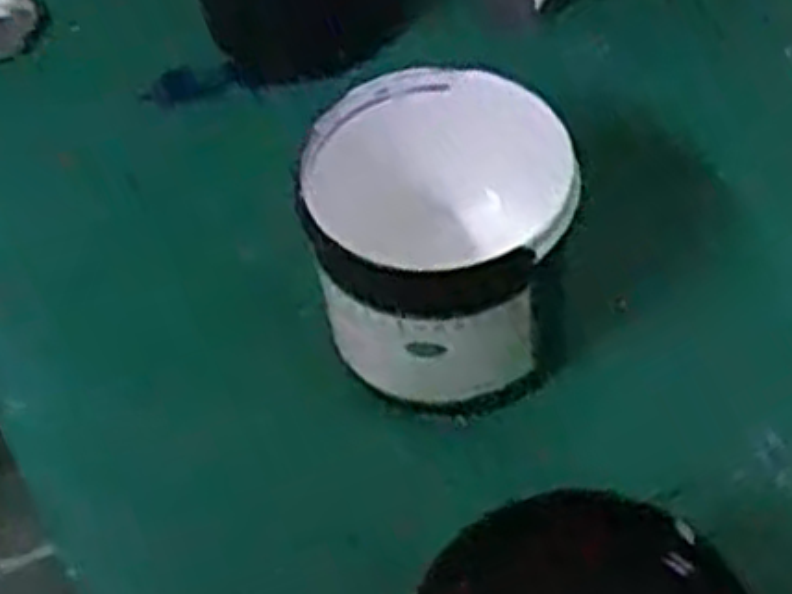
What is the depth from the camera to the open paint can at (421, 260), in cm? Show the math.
Edge pixels: (439, 68), (439, 412)
Real span across the view ≈ 16.4 cm
Span in the image = 412 − 68 = 344 px
Focal length ≈ 1330 px
Distance = focal length × real span ÷ span in the image = 1330 × 16.4 ÷ 344 = 63.4 cm
